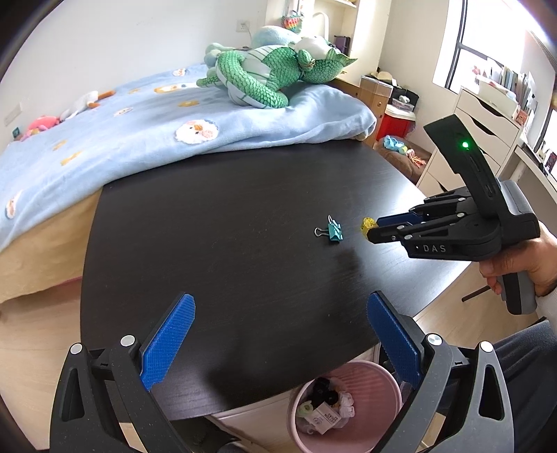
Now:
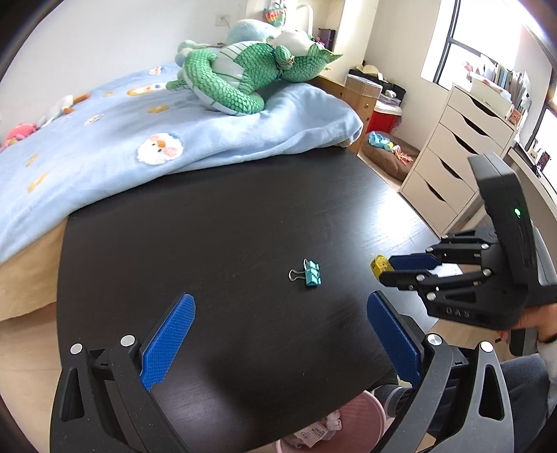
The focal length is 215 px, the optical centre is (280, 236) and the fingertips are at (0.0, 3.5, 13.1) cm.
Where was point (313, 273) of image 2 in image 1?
[336, 230]
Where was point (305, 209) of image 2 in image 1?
[326, 185]
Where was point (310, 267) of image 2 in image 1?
[333, 226]
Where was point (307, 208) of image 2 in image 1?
[328, 185]
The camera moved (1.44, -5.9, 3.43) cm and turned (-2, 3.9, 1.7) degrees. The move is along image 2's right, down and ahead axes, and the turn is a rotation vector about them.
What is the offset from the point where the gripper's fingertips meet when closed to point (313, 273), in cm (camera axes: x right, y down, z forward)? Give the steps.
Match in image 1: (336, 230)
Lens distortion: small
Corrected for the turn = (336, 230) rotated by (2, -3.9, -1.7) degrees = (320, 221)
Disparity in y = 221 − 273 = -52 px
Pixels from centre = 221 − 236 = -15 px
Depth = (focal length × move down − pixels from centre × move ahead) / disparity = (215 × (-5.9) − (-15) × 3.43) / (-52) = (-1268.5 − (-51.45)) / (-52) = -1217.05 / (-52) = 23.4 cm
Right of the camera ≈ 3.7 cm
Down from the camera ≈ 4.2 cm
From the fingertips = (right, down, depth) − fingertips = (3.7, 4.2, 23.4) − (0.0, 3.5, 13.1) = (3.7, 0.7, 10.3) cm
If I closed now, would that point be between the fingertips? no
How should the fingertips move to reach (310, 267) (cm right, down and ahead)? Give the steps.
Match in image 1: (333, 226)
Lens distortion: small
Corrected for the turn = (333, 226) rotated by (2, -3.9, -1.7) degrees = (317, 217)
Disparity in y = 217 − 267 = -50 px
Pixels from centre = 217 − 236 = -19 px
Depth = (focal length × move down − pixels from centre × move ahead) / disparity = (215 × (-5.9) − (-19) × 3.43) / (-50) = (-1268.5 − (-65.17)) / (-50) = -1203.33 / (-50) = 24.1 cm
Right of the camera = (x − centre x) × depth / focal length = (310 − 280) × 24.1 / 215 = 3.4 cm
Down from the camera = (y − centre y) × depth / focal length = (267 − 236) × 24.1 / 215 = 3.5 cm
From the fingertips = (right, down, depth) − fingertips = (3.4, 3.5, 24.1) − (0.0, 3.5, 13.1) = (3.4, 0.0, 11.0) cm
If I closed now, would that point be between the fingertips? no
